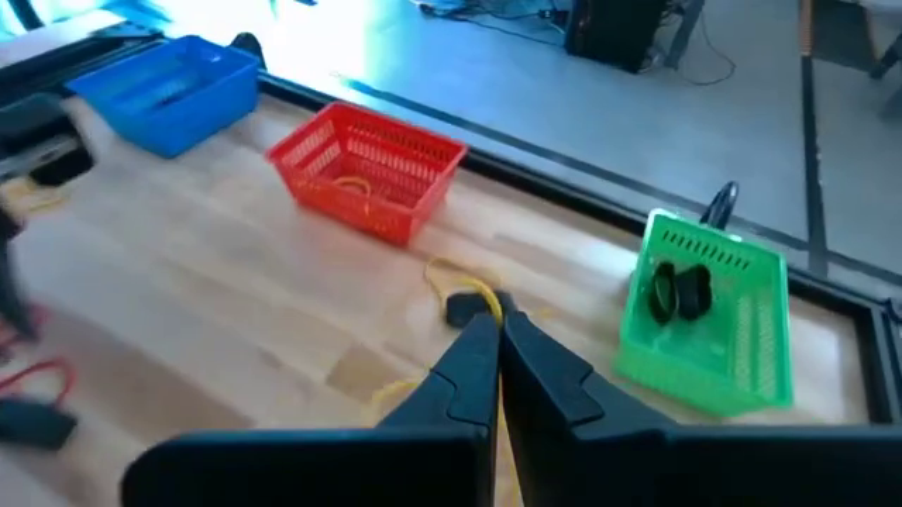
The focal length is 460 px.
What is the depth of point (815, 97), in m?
2.636
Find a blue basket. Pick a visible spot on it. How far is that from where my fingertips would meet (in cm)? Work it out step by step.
Where the fingertips would meet: at (504, 333), depth ≈ 10.9 cm
Blue basket: at (176, 75), depth ≈ 54.1 cm
Forward = object depth - fingertip depth = 54.1 - 10.9 = 43.2 cm
Right of the fingertips ≈ -34.9 cm
Down from the fingertips ≈ -23.4 cm
Straight-line distance = sqrt(forward^2 + right^2 + down^2) = sqrt(43.2^2 + (-34.9)^2 + (-23.4)^2) = 60.3 cm
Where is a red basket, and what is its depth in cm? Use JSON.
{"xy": [364, 166], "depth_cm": 48.6}
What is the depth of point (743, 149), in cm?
222.5
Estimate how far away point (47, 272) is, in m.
0.366
